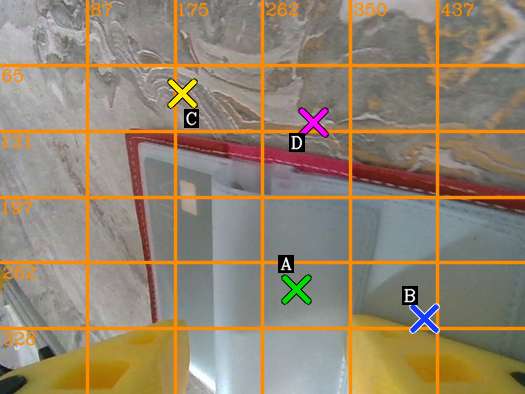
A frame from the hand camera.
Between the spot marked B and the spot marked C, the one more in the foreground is the spot marked B.
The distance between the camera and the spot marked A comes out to 0.102 m.
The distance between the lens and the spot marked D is 0.095 m.
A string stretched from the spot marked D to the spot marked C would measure 0.057 m.
